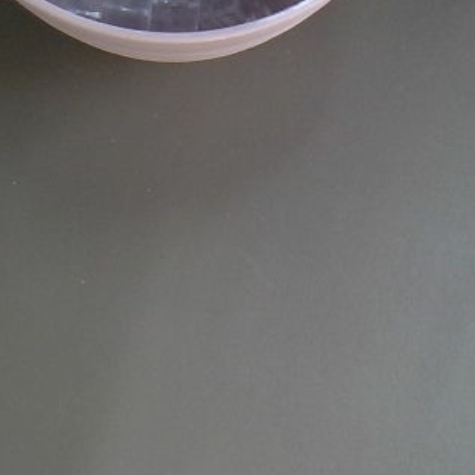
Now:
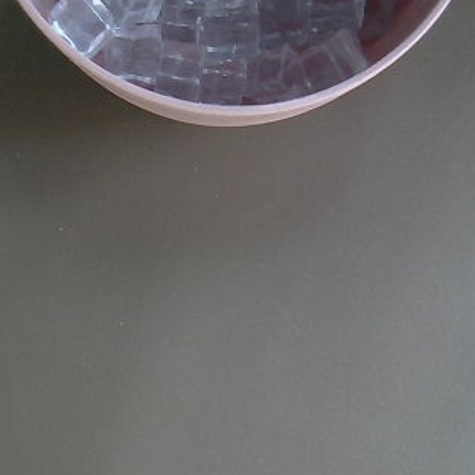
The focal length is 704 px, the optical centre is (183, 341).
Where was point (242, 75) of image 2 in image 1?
[196, 4]
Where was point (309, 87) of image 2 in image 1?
[269, 14]
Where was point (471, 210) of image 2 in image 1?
[451, 149]
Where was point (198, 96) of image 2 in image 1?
[149, 28]
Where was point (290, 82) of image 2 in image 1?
[247, 11]
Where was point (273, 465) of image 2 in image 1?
[247, 425]
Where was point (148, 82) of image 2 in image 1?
[96, 17]
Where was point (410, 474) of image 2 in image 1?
[392, 430]
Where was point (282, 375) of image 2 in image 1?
[254, 331]
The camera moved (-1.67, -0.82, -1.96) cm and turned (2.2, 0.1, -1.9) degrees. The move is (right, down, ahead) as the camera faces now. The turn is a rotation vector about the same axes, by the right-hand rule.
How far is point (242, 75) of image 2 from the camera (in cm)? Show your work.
Same point in image 1: (196, 4)
Lens distortion: small
Without the rotation = (196, 4) rotated by (-2.2, -0.1, 1.9) degrees = (205, 37)
Parallax in y = 37 - 75 = -38 px
Pixels from centre = 37 - 341 = -304 px
Depth = (focal length * move down - pixels from centre * move ahead) / parallax = (704 * (-0.82) - (-304) * (-1.96)) / (-38) = (-577.28 - 595.84) / (-38) = -1173.12 / (-38) = 30.9 cm
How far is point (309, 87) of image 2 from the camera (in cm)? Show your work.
Same point in image 1: (269, 14)
Lens distortion: small
Without the rotation = (269, 14) rotated by (-2.2, -0.1, 1.9) degrees = (276, 49)
Parallax in y = 49 - 87 = -38 px
Pixels from centre = 49 - 341 = -292 px
Depth = (focal length * move down - pixels from centre * move ahead) / parallax = (704 * (-0.82) - (-292) * (-1.96)) / (-38) = (-577.28 - 572.32) / (-38) = -1149.6 / (-38) = 30.3 cm
